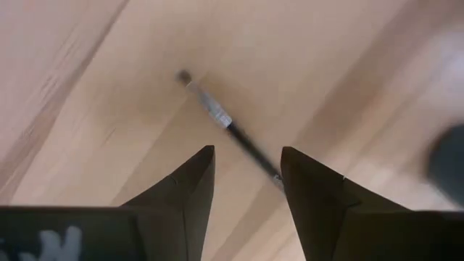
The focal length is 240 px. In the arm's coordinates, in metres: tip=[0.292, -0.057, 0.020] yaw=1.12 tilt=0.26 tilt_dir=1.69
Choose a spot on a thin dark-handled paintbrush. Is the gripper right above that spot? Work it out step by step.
Thin dark-handled paintbrush: pixel (226, 123)
Spot straight below the gripper: (236, 151)
Offset right in the picture ≈ -0.006 m
Offset up in the picture ≈ 0.017 m
Picture right, in the arm's axes = (cos(yaw), sin(yaw)) = (cos(1.12), sin(1.12)) = (0.436, 0.900)
Picture up, in the arm's axes = (-sin(yaw), cos(yaw)) = (-0.900, 0.436)
Move = offset right × picture right + offset up × picture up = -0.006 × (0.436, 0.900) + 0.017 × (-0.900, 0.436) = (-0.018, 0.002) m
Target = tip + move = (0.292, -0.057) + (-0.018, 0.002) = (0.274, -0.055) m
Length of the move = √((-0.018)² + 0.002²) = 0.018 m
Lined up (within 0.02 m)? 0.018 < 0.02, so yes
